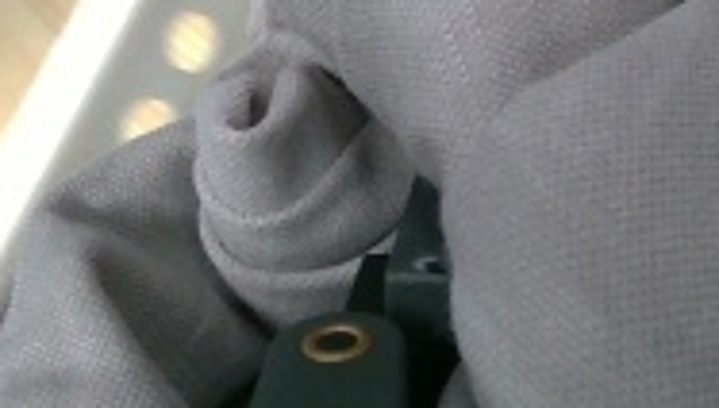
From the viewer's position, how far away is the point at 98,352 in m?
0.085

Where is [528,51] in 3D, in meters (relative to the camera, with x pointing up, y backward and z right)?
(0.014, -0.078, 0.016)

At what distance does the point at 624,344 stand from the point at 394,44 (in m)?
0.040

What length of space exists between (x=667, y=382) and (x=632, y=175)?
0.017 m

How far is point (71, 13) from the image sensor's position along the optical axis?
0.225m

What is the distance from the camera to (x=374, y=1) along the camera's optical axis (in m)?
0.087

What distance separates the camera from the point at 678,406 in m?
0.060

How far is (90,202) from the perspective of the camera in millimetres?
98

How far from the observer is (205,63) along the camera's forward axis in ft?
0.385

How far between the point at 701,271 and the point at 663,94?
0.017 m

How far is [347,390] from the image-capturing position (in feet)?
0.227

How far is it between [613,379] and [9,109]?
0.194 metres

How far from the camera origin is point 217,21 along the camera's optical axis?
0.382 feet

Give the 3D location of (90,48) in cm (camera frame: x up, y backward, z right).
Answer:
(2.1, -12.1, -3.6)

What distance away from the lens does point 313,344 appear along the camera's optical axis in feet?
0.251

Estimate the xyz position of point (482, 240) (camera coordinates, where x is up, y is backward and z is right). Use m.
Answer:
(-0.003, -0.075, 0.011)
